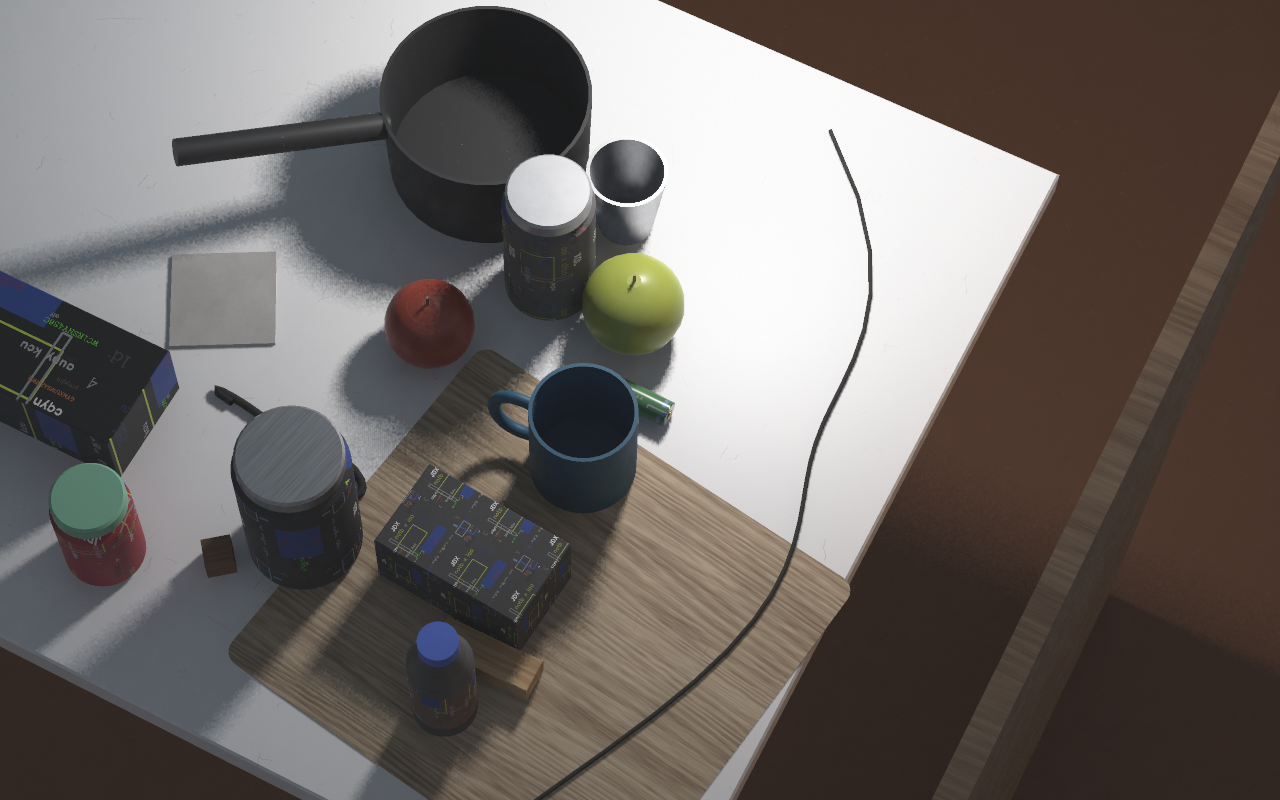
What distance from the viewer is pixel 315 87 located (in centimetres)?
244.1

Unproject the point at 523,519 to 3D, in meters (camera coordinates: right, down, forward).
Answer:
(-0.088, 0.090, 2.195)

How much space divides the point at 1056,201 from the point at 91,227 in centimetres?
126.2

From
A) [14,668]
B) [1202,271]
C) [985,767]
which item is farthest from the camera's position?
[14,668]

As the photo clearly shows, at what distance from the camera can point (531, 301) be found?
2.316 meters

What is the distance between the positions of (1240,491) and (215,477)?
4.146ft

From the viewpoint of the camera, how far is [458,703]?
83.88 inches

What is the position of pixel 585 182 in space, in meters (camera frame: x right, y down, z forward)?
(-0.042, -0.166, 2.233)

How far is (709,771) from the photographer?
7.132 ft

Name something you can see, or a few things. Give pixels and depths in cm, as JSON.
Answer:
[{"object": "block", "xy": [218, 556], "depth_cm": 222.1}, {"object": "box", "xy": [473, 558], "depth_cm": 218.0}]

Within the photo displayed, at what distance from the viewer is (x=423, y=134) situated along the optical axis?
241.8 cm

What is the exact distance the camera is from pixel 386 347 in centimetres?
233.1

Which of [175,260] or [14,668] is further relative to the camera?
[14,668]

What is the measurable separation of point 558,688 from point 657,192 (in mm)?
404

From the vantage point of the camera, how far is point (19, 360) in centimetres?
224.8

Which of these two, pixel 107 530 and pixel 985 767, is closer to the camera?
pixel 985 767

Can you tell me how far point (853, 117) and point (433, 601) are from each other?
1.830 ft

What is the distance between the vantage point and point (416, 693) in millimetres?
2122
